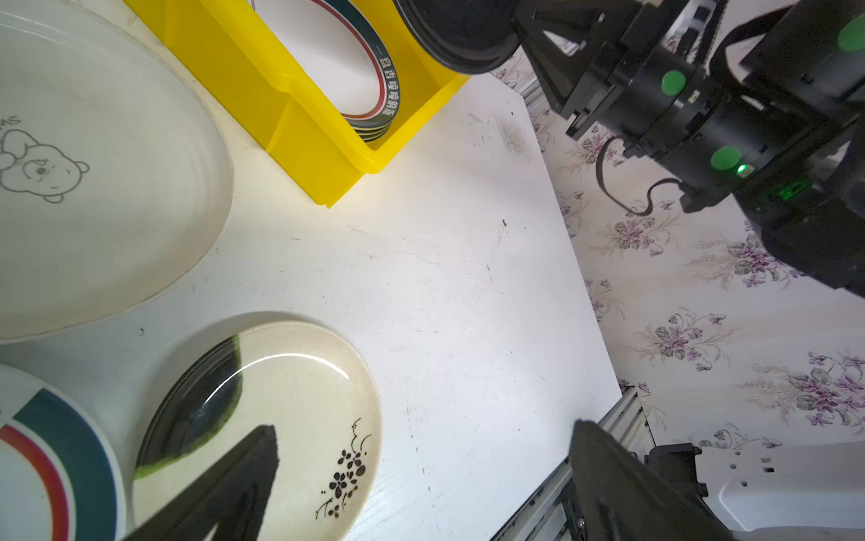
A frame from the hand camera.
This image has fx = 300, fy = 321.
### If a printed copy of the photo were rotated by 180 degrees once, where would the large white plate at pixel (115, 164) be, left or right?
right

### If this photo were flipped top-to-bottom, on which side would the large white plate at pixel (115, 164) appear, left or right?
left

